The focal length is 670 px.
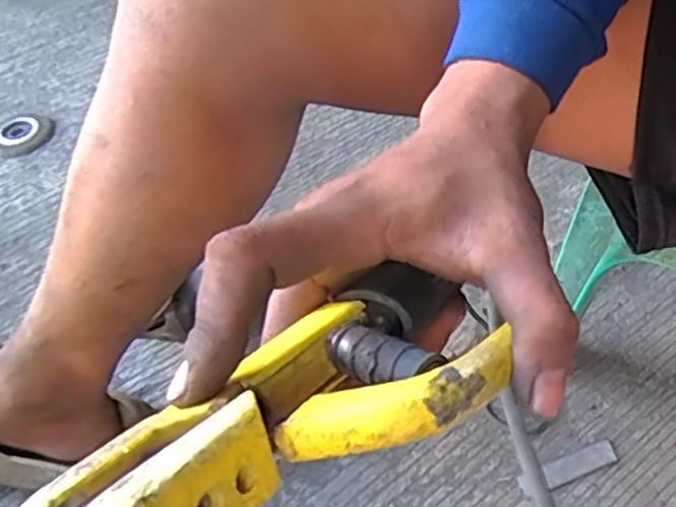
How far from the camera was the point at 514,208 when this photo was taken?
236mm

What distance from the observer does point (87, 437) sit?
2.219 ft

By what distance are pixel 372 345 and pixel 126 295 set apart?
362 mm

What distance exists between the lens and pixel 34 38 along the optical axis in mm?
1129

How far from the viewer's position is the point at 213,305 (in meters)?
0.209

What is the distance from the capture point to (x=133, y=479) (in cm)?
16.8

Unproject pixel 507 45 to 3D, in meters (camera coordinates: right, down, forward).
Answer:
(0.076, -0.091, 0.287)

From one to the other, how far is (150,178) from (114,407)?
299mm

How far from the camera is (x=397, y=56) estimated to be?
0.381 m

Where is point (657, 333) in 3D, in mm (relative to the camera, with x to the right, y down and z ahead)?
(354, 89, 688)

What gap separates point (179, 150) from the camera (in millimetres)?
459

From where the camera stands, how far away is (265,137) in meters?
0.458

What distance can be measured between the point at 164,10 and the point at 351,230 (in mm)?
233

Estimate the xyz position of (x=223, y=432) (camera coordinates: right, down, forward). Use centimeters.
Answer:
(-2.7, 4.6, 18.1)

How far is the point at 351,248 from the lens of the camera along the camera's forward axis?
23.3cm
